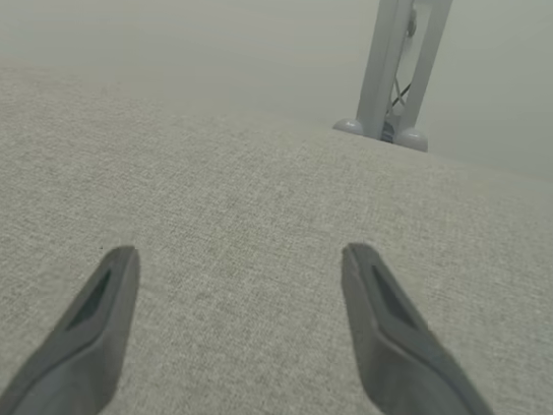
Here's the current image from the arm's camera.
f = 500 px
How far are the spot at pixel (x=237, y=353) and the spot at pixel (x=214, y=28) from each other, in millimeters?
roughly 526 millimeters
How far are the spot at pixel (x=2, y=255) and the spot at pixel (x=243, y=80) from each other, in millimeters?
roughly 495 millimeters
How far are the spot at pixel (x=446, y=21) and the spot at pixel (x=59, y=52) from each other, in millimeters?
roughly 517 millimeters
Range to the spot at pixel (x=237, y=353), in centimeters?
About 15.0 centimeters.
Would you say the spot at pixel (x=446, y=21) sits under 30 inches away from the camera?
Yes
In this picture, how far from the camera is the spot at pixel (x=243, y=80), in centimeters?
Roughly 62.9 centimeters from the viewpoint.
